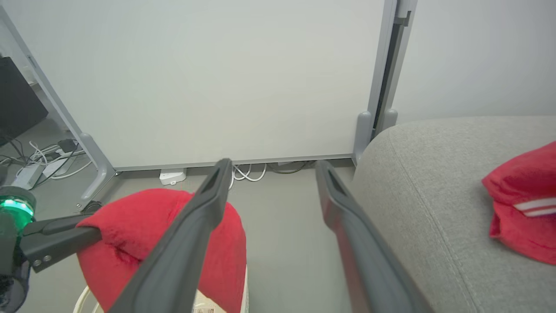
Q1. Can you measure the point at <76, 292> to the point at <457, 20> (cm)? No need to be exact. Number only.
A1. 117

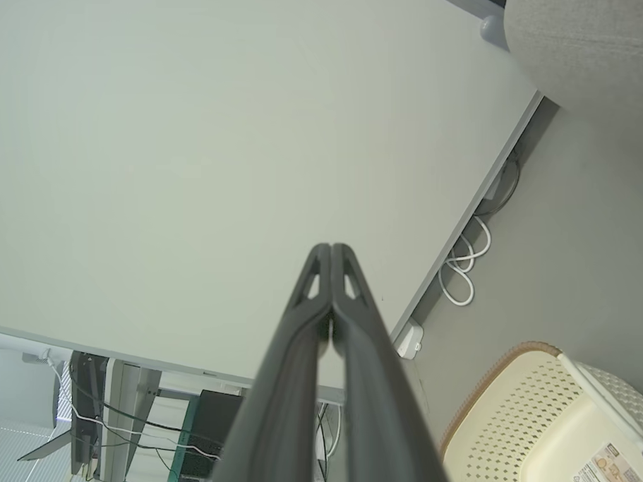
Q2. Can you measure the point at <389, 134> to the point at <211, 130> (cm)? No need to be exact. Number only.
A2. 32

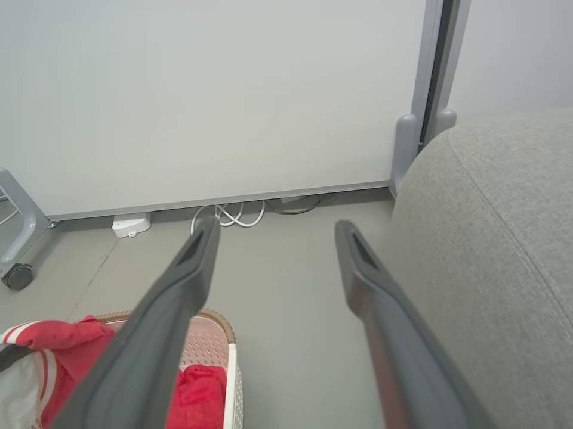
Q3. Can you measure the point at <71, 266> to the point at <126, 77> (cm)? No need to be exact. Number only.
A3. 49

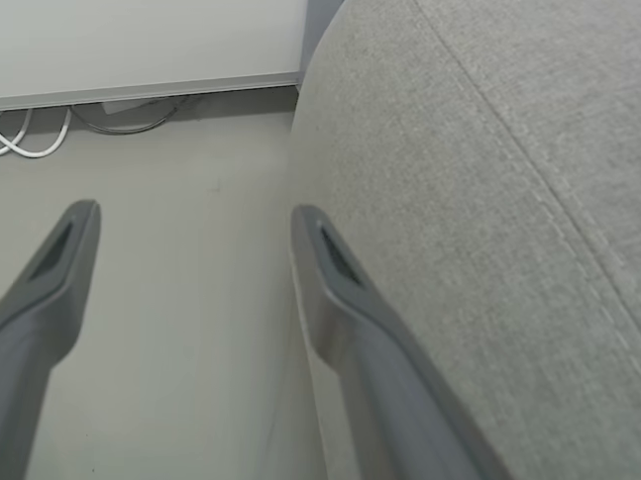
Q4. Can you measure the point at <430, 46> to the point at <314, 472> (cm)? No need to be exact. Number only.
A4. 34

